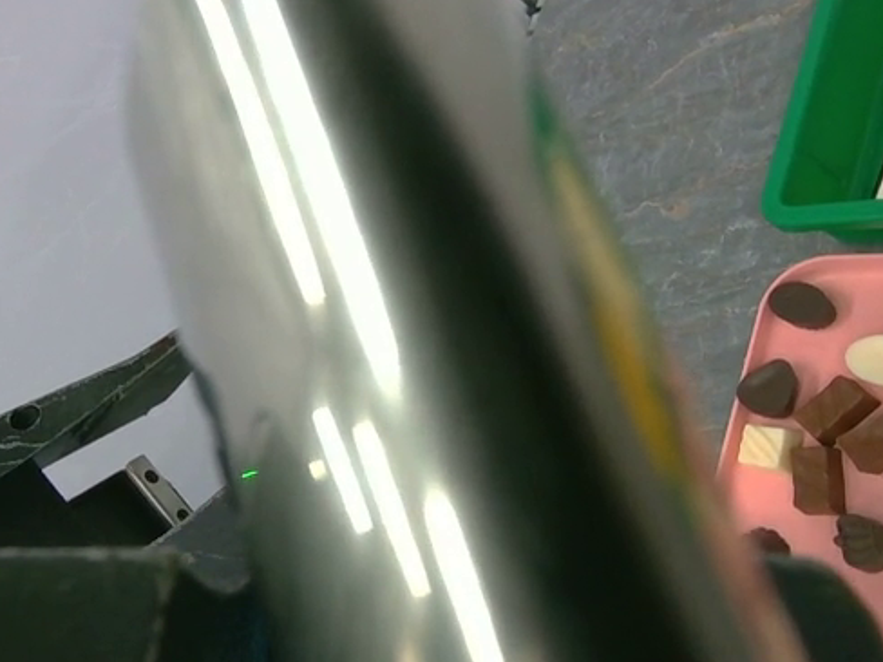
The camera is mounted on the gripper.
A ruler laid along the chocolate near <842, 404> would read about 1.4 inches.
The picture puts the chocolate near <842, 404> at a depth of 14.5 inches.
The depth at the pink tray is 15.3 inches.
